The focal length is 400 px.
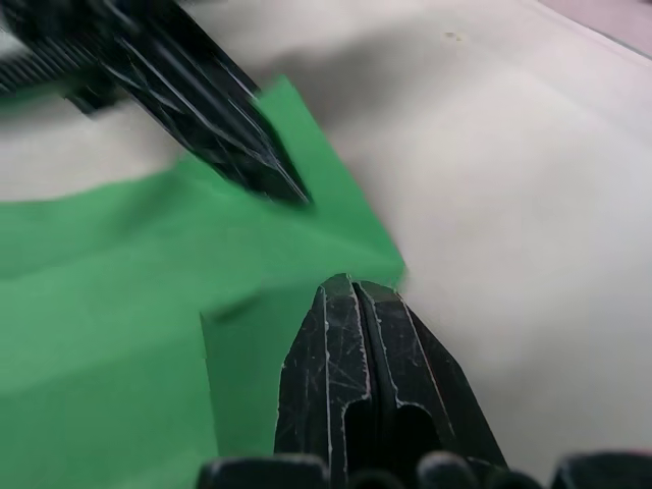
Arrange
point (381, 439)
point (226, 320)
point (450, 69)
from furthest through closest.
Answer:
point (450, 69) → point (226, 320) → point (381, 439)

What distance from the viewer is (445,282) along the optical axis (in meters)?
0.13

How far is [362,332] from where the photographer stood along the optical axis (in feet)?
0.23

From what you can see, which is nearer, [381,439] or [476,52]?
[381,439]

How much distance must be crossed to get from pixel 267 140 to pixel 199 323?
0.06 m

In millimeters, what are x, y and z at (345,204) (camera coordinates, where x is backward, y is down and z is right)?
(-131, -12, 6)

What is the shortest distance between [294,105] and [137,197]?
0.208ft

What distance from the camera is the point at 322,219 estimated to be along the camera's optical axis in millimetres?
129

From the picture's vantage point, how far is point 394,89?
18.2cm

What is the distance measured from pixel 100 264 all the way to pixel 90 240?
0.035 feet

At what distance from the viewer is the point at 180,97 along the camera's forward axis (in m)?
0.11

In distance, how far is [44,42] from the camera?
0.11 m

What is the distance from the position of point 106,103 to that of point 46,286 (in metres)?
0.06

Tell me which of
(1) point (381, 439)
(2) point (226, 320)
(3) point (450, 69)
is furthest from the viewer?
(3) point (450, 69)

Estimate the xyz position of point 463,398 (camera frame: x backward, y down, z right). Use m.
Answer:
(-0.062, 0.025, 0.021)

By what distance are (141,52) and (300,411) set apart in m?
0.11

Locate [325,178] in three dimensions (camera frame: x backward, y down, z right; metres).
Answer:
(-0.131, -0.020, 0.000)

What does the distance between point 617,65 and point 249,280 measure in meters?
0.20

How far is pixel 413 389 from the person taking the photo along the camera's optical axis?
0.06 metres

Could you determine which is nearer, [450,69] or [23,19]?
[23,19]

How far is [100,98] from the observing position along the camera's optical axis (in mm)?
129

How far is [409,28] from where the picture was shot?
210 millimetres
